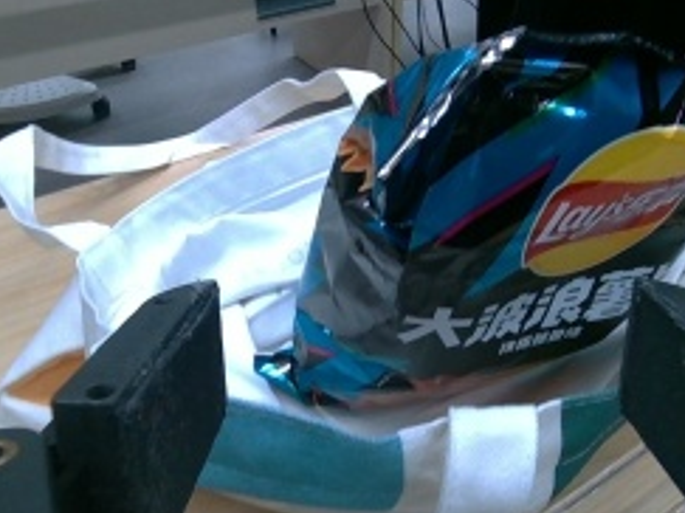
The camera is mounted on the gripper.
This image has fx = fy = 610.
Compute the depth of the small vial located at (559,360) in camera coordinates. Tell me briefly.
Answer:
The camera can't see the small vial from here.
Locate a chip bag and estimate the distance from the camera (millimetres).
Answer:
(531,212), 161 millimeters
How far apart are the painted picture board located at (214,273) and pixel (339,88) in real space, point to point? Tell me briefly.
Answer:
I can't answer that: there isn't a painted picture board in the photo.
